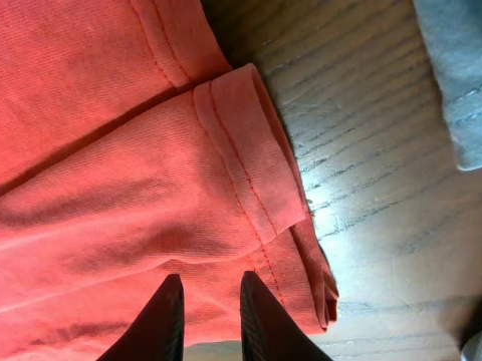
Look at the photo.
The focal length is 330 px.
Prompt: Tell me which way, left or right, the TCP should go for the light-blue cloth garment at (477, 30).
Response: right

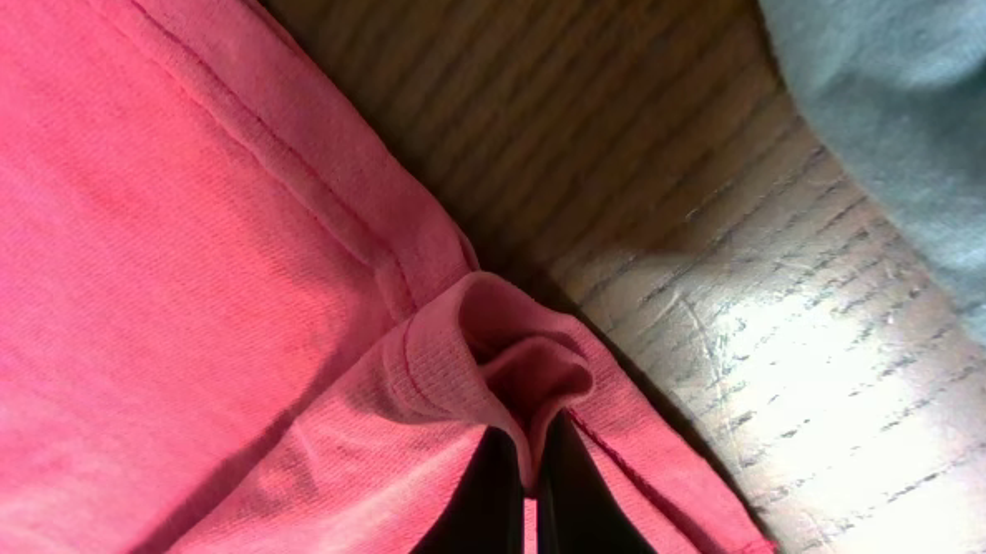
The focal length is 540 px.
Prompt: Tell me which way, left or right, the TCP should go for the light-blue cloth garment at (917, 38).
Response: right

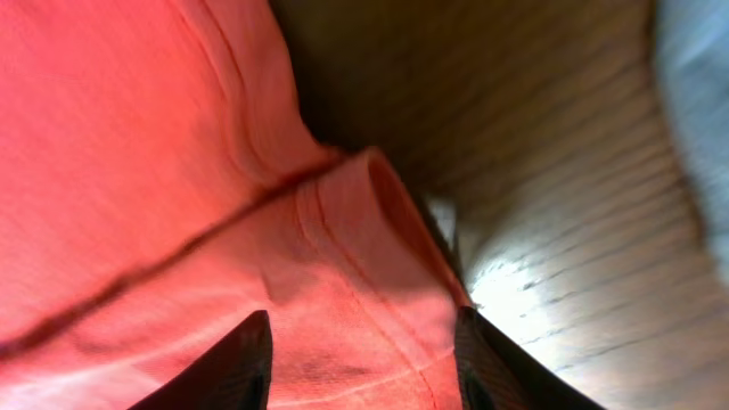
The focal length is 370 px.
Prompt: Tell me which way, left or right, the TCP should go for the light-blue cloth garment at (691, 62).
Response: right

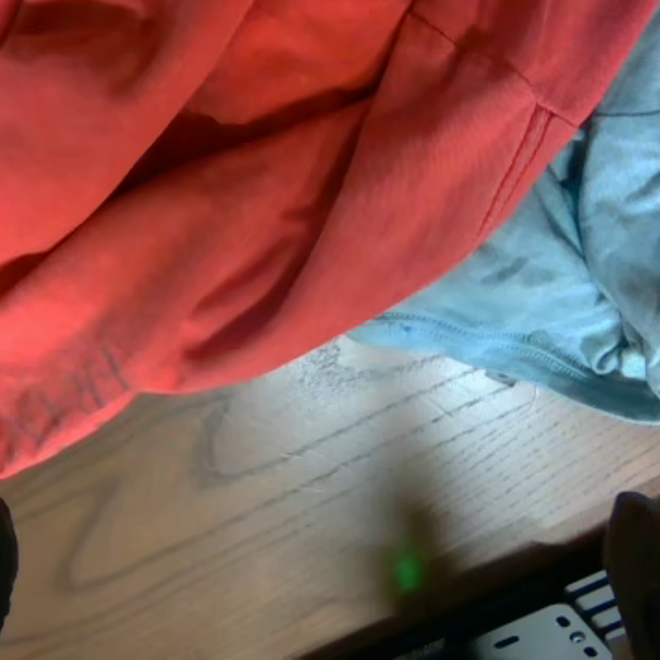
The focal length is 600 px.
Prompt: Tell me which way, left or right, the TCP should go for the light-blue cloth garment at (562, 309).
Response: right

